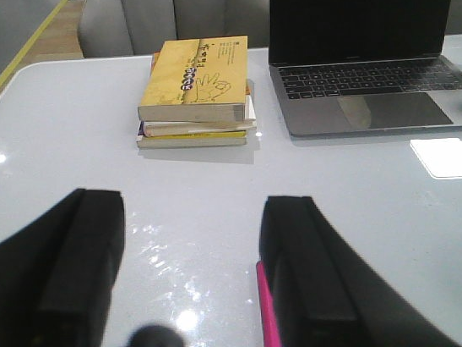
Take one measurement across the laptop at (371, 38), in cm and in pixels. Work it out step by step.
Actual span ≈ 29.8 cm
Edge pixels: (270, 38), (443, 38)
Span in pixels = 443 - 270 = 173 px
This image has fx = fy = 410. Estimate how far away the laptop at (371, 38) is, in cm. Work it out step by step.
Depth = focal length · actual span / span in pixels = 410 · 29.8 / 173 = 70.6 cm
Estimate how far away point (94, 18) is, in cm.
96.1
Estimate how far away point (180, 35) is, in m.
1.105
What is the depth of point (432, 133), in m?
0.570
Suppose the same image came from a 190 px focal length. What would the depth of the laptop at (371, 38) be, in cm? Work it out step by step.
Depth = focal length · actual span / span in pixels = 190 · 29.8 / 173 = 32.7 cm
